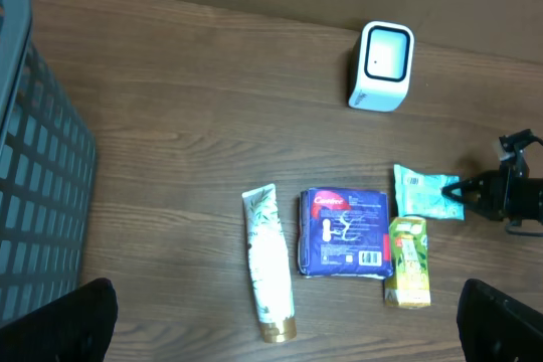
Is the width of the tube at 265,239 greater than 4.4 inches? no
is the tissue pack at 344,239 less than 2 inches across no
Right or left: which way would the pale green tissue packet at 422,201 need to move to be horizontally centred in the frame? left
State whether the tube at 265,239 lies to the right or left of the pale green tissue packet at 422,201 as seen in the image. left
